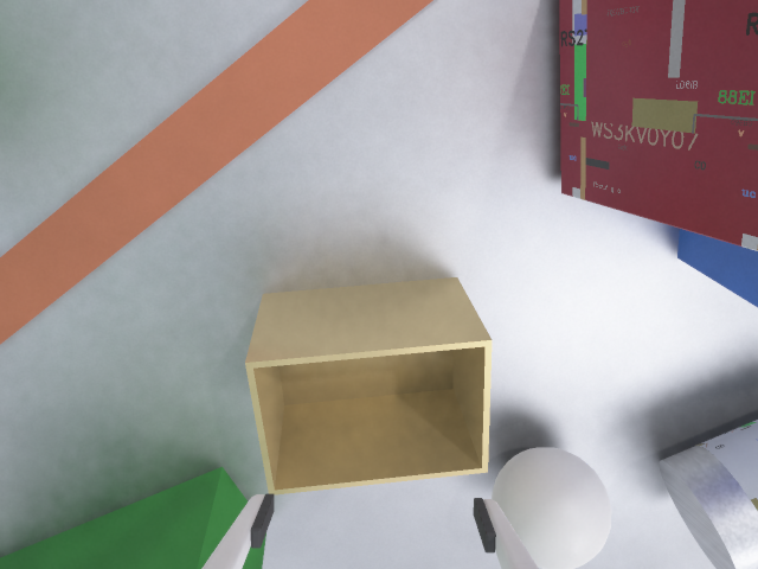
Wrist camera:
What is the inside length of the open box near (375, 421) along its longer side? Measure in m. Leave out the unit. 0.063
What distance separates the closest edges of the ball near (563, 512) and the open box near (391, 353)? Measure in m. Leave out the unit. 0.030
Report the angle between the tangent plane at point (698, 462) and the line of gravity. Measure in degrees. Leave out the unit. 11
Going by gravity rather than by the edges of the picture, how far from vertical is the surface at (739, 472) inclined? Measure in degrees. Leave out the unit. 14
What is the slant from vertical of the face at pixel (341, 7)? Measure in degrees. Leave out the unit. 90
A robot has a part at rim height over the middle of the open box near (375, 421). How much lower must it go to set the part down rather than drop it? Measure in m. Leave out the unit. 0.042
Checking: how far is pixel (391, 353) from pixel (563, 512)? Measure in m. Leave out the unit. 0.091
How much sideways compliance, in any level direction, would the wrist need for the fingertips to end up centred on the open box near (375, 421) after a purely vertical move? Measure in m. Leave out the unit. 0.003
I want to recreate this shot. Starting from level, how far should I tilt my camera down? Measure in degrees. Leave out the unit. 66
